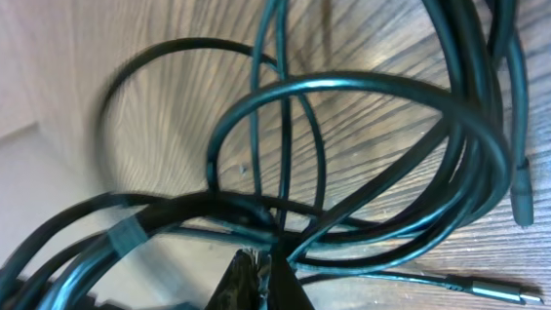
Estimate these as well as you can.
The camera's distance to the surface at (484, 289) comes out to 0.176 m.
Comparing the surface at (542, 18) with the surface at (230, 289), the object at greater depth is the surface at (542, 18).
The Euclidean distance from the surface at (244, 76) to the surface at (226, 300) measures 0.158 m.
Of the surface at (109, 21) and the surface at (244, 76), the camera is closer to the surface at (244, 76).
